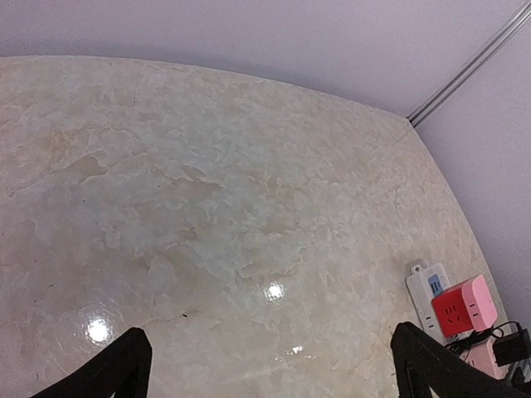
Is the gripper to the right or left of the long white power strip in the image?
Left
Hey, is the red cube adapter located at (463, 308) off to the left of your fingertips? Answer yes or no.
No
Is a 30 cm forward movement of the gripper going to overshoot the long white power strip with the fingertips? Answer yes or no.
Yes
